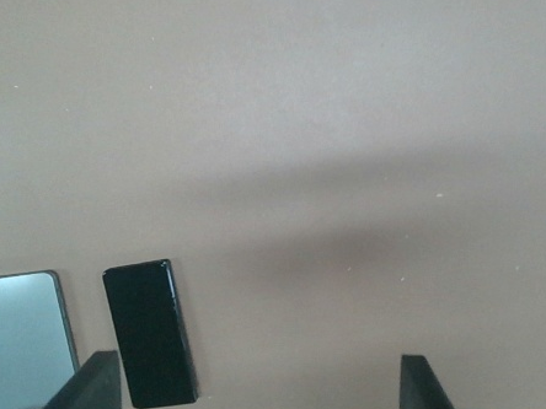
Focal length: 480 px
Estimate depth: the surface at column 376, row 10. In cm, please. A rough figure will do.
Its depth is about 44 centimetres.

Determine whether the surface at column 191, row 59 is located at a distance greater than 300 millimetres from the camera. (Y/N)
Y.

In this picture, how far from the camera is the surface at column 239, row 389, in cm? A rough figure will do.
52 centimetres, roughly.

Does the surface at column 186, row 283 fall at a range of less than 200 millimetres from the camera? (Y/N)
N.

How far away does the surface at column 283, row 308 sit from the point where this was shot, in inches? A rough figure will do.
Estimated at 20 inches.

